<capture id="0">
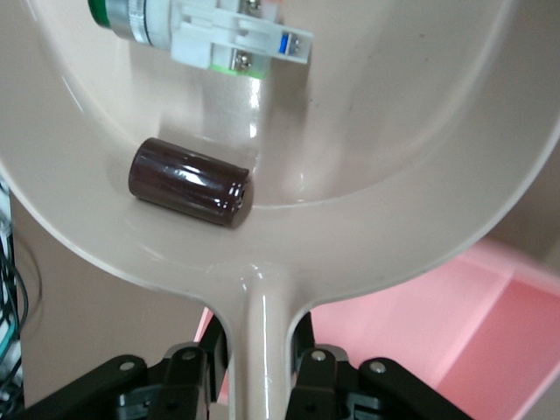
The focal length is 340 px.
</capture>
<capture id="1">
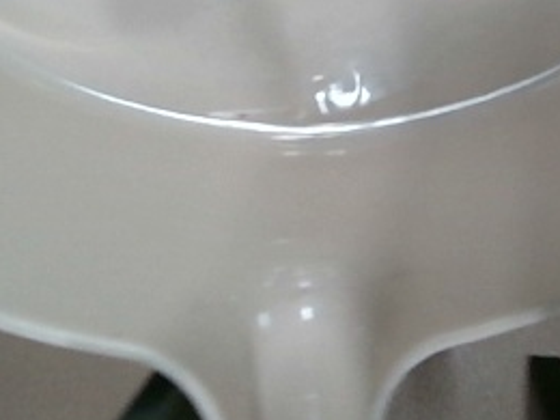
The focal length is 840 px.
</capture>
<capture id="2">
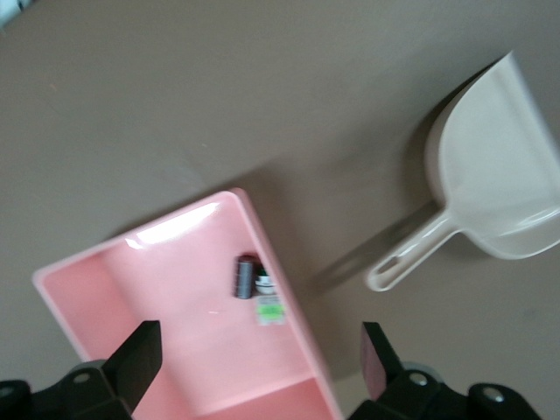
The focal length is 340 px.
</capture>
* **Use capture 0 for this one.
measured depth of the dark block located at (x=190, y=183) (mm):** 170
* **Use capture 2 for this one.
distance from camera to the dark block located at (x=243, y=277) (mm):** 429
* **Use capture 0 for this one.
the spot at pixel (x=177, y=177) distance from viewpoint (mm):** 170
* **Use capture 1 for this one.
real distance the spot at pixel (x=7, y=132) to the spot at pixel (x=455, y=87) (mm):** 93
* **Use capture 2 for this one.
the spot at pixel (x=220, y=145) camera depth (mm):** 426
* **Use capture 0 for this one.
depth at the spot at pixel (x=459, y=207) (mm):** 136
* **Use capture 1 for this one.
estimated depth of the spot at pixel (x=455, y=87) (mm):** 177
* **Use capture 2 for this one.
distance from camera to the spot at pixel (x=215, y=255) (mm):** 458
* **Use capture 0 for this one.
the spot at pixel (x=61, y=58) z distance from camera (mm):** 156
